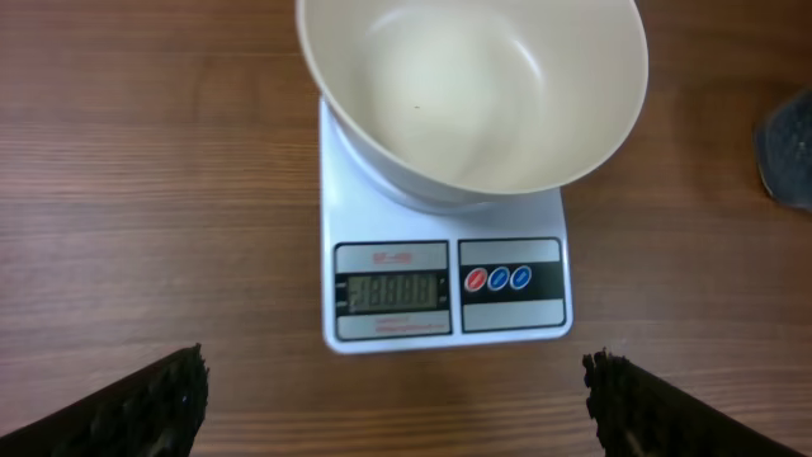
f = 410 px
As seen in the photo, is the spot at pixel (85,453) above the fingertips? no
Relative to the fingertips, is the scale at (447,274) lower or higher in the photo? higher
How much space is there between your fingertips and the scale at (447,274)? approximately 0.150 m
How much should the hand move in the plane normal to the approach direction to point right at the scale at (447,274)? 0.024 m right; 0.059 m down
